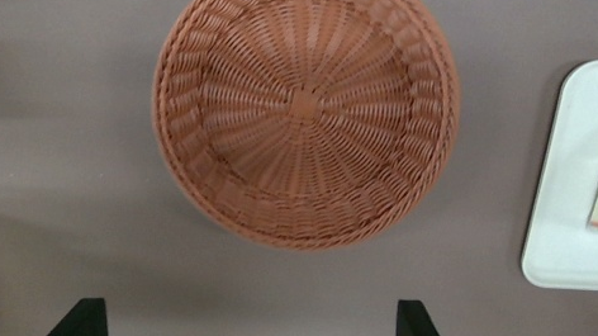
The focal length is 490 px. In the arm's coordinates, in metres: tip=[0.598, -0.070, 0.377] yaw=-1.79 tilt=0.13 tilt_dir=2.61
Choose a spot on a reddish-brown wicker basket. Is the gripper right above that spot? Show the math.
Reddish-brown wicker basket: at (305, 100)
Going straight down, the gripper lands at: (292, 98)
Gap right in the picture ≈ 0.014 m
Gap up in the picture ≈ -0.003 m
Picture right, in the arm's axes = (cos(yaw), sin(yaw)) = (cos(-1.79), sin(-1.79)) = (-0.217, -0.976)
Picture up, in the arm's axes = (-sin(yaw), cos(yaw)) = (0.976, -0.217)
Move = gap right * picture right + gap up * picture up = 0.014 * (-0.217, -0.976) + (-0.003) * (0.976, -0.217) = (-0.006, -0.013) m
Goal = tip + move = (0.598, -0.070) + (-0.006, -0.013) = (0.592, -0.083) m
Length of the move = sqrt((-0.006)^2 + (-0.013)^2) = 0.014 m
Lined up (within 0.02 m)? 0.014 < 0.02, so yes
